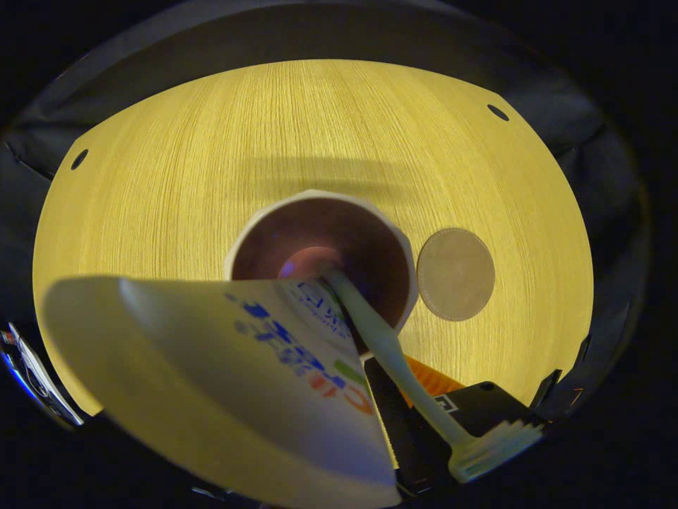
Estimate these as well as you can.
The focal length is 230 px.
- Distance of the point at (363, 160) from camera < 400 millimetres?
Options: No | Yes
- Yes
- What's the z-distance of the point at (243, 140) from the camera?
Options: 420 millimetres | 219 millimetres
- 219 millimetres
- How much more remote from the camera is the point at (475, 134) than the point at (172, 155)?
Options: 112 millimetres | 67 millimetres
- 67 millimetres
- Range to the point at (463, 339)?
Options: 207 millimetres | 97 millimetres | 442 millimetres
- 207 millimetres
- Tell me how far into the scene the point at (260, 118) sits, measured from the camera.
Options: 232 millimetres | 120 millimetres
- 232 millimetres
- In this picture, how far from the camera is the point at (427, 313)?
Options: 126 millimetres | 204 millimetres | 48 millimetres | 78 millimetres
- 204 millimetres
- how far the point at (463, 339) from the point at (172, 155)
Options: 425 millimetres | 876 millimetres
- 425 millimetres
